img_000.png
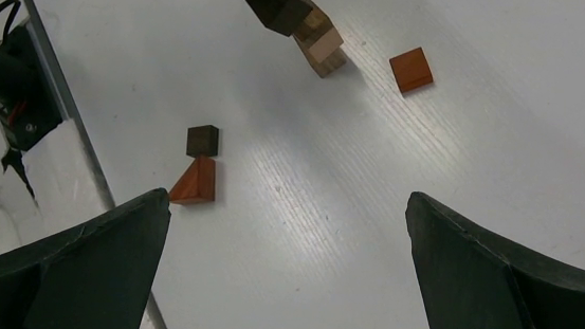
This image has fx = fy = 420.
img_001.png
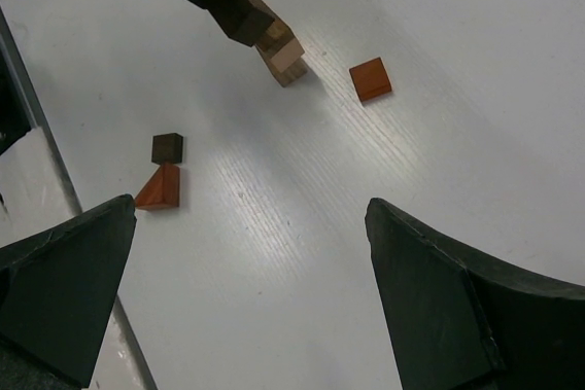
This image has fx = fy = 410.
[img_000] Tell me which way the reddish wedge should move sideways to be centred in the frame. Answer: right
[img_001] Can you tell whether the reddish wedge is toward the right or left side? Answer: left
